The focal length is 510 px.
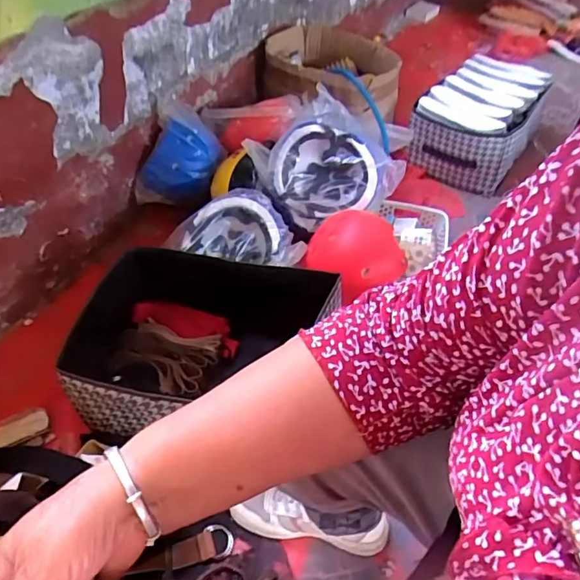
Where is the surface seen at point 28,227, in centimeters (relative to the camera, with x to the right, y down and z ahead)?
(-52.1, -12.3, 101.0)

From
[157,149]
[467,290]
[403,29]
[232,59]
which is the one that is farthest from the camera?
[403,29]

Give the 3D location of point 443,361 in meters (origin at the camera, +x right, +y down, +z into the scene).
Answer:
(0.099, 0.046, 0.326)

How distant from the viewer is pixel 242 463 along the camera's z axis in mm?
327

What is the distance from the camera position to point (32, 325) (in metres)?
1.07

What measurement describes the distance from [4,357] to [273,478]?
2.812 feet

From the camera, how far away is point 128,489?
0.978ft

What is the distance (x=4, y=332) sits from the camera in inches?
40.73

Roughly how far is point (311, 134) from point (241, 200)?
0.735ft

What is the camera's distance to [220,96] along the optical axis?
1.41m

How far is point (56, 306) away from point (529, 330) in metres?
1.07

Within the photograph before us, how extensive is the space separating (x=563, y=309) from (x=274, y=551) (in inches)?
26.08

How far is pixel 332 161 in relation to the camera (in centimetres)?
117.0

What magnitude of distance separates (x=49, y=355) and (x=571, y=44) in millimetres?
2379

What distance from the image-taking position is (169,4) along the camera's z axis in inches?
43.43

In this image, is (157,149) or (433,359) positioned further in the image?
(157,149)

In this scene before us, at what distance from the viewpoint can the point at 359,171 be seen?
1.16 meters

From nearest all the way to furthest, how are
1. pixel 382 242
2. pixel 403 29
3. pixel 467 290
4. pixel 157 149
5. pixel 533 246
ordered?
pixel 533 246, pixel 467 290, pixel 382 242, pixel 157 149, pixel 403 29

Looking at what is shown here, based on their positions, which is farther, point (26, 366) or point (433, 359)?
point (26, 366)

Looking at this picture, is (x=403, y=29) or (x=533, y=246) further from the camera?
(x=403, y=29)

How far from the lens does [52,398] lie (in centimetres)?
99.7

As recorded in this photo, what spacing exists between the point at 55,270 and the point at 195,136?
1.434ft

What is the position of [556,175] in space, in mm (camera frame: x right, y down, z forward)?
(133, -57, 253)
